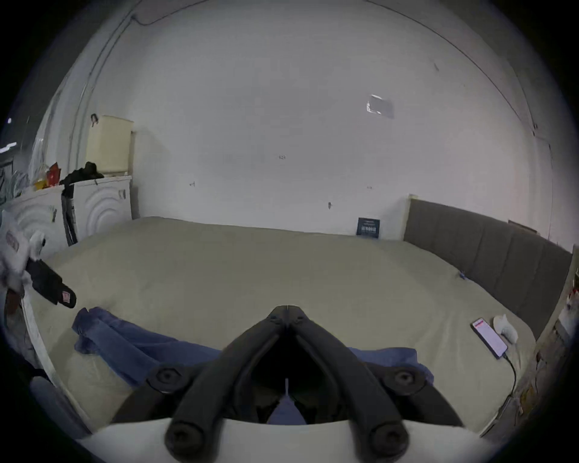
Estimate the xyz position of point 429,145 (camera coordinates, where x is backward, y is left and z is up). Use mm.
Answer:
(-938, -1104, 680)

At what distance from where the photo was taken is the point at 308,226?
3.731ft

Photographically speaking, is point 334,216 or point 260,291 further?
point 334,216

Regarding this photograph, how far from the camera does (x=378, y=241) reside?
38.72 inches

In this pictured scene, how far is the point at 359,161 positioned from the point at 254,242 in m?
0.84

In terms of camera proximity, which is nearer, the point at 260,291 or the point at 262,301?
the point at 262,301

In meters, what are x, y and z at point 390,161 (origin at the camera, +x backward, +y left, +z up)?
(-1.007, -0.706, 0.495)

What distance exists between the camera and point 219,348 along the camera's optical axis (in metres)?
0.25

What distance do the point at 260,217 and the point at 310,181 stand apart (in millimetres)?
401

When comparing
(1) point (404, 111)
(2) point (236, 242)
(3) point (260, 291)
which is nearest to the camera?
(3) point (260, 291)

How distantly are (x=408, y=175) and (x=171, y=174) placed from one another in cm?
176.2

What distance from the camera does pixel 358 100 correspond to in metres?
0.90

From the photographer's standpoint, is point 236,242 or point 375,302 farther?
point 236,242

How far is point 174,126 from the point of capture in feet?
3.13

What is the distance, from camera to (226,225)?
1.06 meters

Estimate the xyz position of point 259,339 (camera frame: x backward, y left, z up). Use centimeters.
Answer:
(-7.0, 1.4, -5.1)

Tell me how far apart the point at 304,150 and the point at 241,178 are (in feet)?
1.46

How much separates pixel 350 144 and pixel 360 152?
8.6cm

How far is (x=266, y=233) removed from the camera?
983 millimetres

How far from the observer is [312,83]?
0.88 metres

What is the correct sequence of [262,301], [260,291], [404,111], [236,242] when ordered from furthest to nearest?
[404,111]
[236,242]
[260,291]
[262,301]

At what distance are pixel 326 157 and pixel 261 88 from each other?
677 millimetres

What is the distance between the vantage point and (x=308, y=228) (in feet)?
3.74
